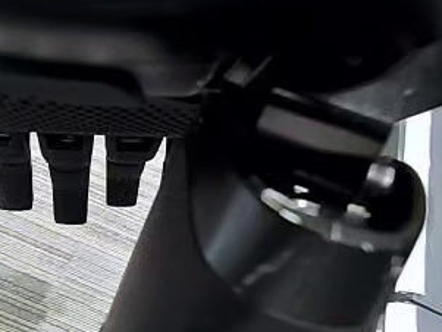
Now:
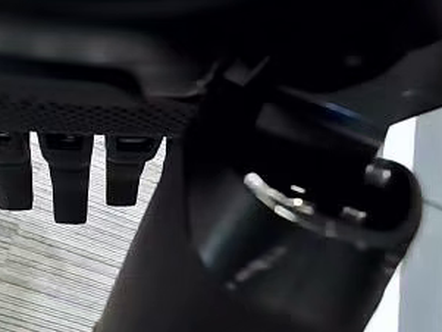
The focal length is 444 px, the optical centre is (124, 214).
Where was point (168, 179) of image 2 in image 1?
on the gripper
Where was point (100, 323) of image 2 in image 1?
on the gripper
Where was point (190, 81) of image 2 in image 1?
on the gripper
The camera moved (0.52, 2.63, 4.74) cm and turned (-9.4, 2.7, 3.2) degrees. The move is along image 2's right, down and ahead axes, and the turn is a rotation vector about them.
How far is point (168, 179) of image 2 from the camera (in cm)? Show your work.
Match in image 1: it moves with the camera, so can't triangulate
Depth by eye: about 7.2 cm
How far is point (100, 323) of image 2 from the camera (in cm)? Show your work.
Match in image 1: it moves with the camera, so can't triangulate
Depth by eye: about 9.2 cm
